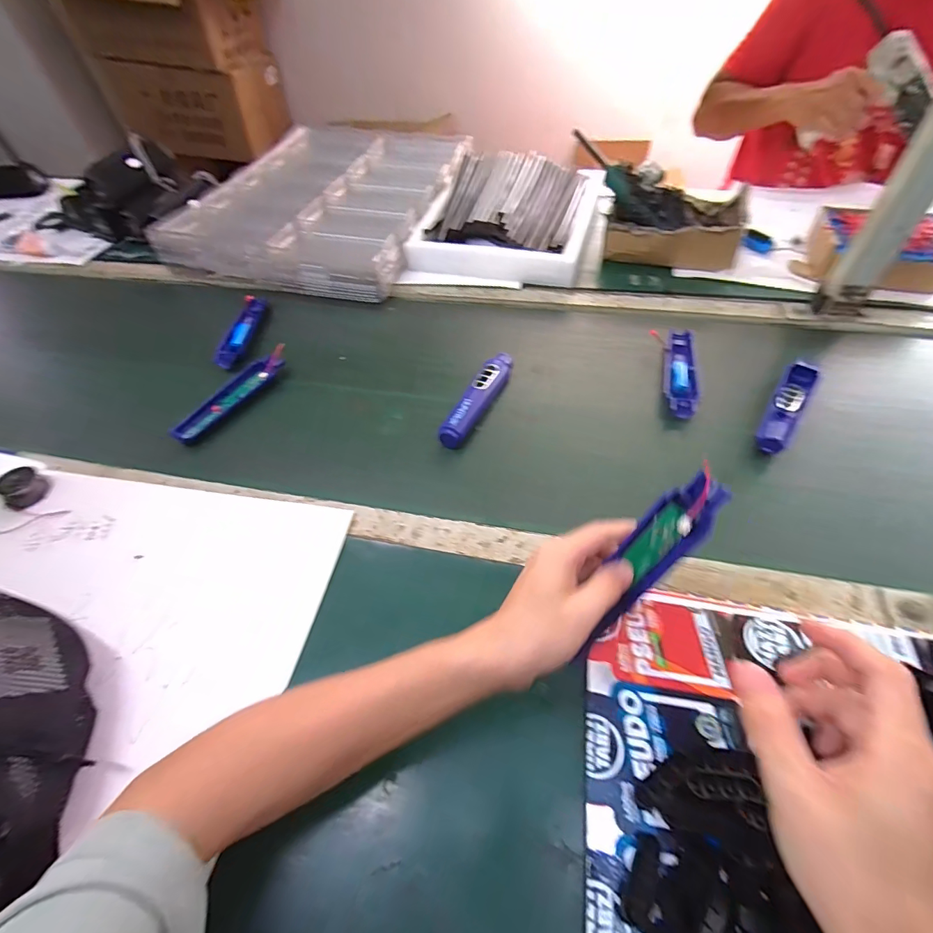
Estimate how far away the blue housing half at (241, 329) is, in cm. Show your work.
Endpoints: (262, 298), (222, 369)
True size ≈ 12.5 cm
Apparent size = sqrt((262 - 222)^2 + (369 - 298)^2) = 81 px
Focal length ≈ 450 px
Depth = focal length * true size / apparent size = 450 * 12.5 / 81 = 69.4 cm
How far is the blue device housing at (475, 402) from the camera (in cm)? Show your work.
Endpoints: (509, 355), (444, 447)
True size ≈ 14.4 cm
Apparent size = sqrt((509 - 444)^2 + (447 - 355)^2) = 113 px
Depth = focal length * true size / apparent size = 450 * 14.4 / 113 = 57.3 cm
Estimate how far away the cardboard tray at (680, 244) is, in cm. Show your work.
Endpoints: (606, 231), (746, 231)
True size ≈ 23.2 cm
Apparent size = 746 - 606 = 140 px
Depth = focal length * true size / apparent size = 450 * 23.2 / 140 = 74.6 cm
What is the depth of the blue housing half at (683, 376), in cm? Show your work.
Endpoints: (674, 331), (683, 421)
True size ≈ 11.7 cm
Apparent size = sqrt((683 - 674)^2 + (421 - 331)^2) = 90 px
Depth = focal length * true size / apparent size = 450 * 11.7 / 90 = 58.5 cm
